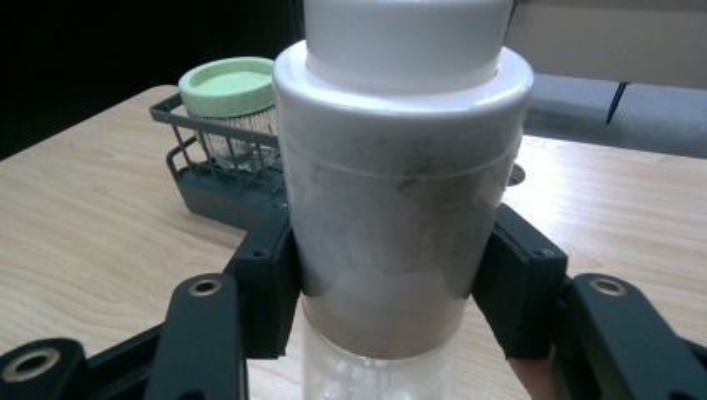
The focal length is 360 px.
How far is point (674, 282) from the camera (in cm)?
25.1
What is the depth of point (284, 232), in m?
0.08
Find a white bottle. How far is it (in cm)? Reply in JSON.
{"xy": [404, 85], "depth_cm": 5.1}
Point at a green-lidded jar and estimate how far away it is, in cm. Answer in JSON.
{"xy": [227, 92], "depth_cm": 24.8}
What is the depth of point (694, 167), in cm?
34.9
